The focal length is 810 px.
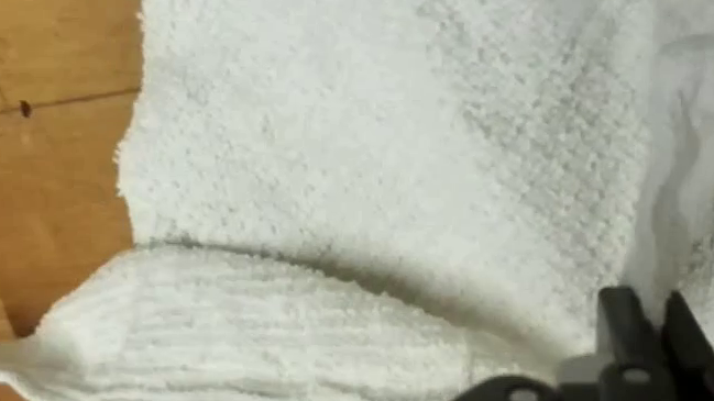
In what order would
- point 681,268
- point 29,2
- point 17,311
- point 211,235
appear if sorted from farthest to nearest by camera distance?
point 17,311 > point 29,2 > point 211,235 > point 681,268

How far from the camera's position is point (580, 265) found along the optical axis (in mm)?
186

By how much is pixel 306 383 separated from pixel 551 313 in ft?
0.272

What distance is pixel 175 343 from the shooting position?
27.2 centimetres

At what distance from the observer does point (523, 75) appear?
0.604 ft

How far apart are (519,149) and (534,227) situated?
0.019m

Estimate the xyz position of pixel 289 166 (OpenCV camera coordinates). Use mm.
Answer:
(-18, -10, 238)

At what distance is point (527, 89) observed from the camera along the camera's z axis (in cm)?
18.4

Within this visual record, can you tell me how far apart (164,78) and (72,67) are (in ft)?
0.170

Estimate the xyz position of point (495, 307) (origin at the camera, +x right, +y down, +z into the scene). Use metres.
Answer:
(0.036, 0.028, 0.205)

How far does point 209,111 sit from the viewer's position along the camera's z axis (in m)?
0.251

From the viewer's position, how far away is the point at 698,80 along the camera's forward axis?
0.523ft

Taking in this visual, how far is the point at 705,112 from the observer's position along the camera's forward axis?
0.159 m

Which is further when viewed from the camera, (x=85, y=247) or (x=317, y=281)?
(x=85, y=247)

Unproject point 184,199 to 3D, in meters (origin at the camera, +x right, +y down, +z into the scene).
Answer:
(-0.052, 0.000, 0.264)

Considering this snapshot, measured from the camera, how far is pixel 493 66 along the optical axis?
0.617 feet

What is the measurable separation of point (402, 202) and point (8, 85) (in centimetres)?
17.4

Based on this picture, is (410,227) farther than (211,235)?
No

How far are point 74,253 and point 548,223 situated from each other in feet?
0.702

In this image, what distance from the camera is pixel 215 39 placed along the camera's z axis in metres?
0.240

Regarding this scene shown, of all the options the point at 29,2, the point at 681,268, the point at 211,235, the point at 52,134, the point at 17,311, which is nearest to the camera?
the point at 681,268

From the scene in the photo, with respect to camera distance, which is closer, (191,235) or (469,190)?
(469,190)

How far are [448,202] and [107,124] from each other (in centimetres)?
14.1
